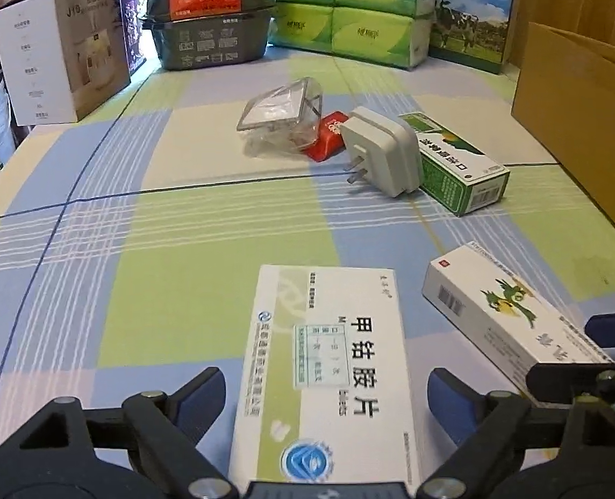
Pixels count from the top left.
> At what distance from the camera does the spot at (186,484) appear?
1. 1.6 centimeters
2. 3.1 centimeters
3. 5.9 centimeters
3. 5.9 centimeters
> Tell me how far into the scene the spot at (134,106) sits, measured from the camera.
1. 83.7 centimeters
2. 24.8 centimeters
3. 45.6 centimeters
3. 45.6 centimeters
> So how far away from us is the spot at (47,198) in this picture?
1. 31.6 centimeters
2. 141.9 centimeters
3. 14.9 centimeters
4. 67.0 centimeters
1. 31.6 centimeters
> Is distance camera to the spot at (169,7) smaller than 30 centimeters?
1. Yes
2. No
2. No
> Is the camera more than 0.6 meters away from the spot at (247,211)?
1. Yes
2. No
2. No
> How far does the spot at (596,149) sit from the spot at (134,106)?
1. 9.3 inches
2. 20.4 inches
2. 20.4 inches
